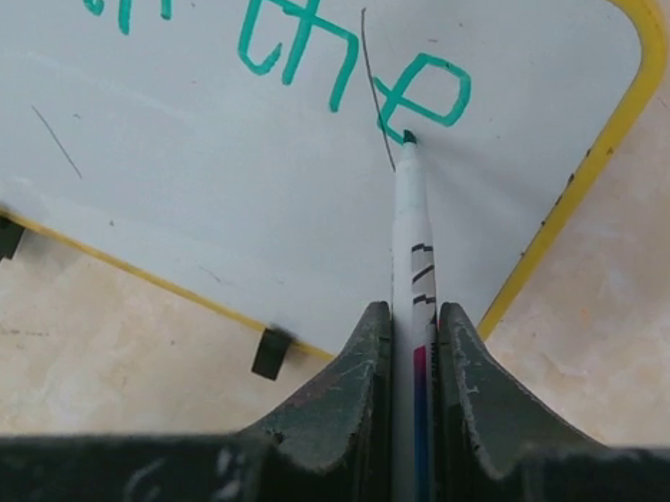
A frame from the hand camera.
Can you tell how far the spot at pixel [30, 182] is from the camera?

286 mm

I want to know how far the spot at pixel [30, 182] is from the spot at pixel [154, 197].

67 mm

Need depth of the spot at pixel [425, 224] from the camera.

147 mm

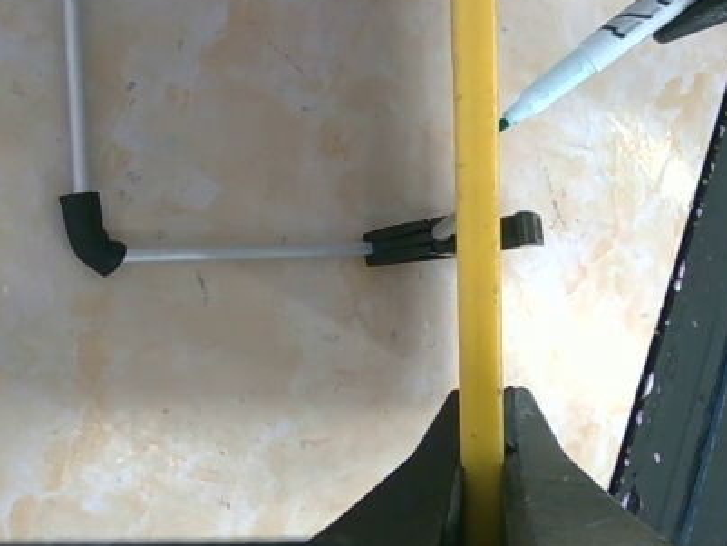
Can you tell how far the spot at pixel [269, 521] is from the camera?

283 mm

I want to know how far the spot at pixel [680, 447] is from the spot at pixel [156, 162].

307 mm

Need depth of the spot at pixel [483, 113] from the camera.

103 mm

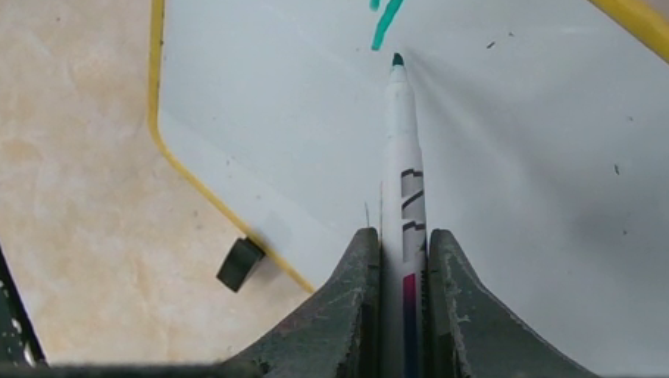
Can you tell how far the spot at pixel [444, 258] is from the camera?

115 mm

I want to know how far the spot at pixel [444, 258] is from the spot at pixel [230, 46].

146 mm

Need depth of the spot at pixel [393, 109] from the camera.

157 mm

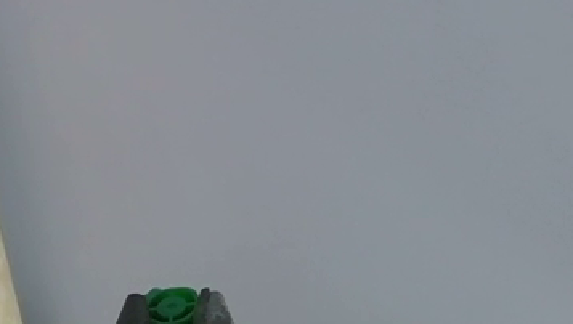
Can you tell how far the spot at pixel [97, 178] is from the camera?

883 mm

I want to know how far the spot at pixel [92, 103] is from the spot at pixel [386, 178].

381 mm

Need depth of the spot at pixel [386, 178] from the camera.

873 mm

